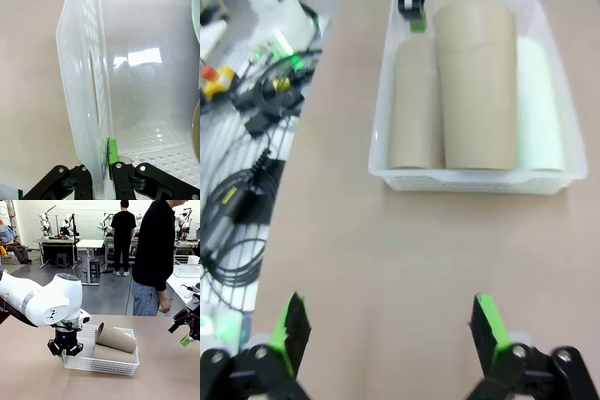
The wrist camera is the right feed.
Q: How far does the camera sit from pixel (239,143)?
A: About 0.629 m.
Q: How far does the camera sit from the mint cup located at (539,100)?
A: About 0.272 m.
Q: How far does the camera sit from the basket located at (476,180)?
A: About 0.276 m.
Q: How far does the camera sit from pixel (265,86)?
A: About 0.651 m.
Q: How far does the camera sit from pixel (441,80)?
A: About 0.269 m.
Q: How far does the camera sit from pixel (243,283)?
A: About 0.491 m.
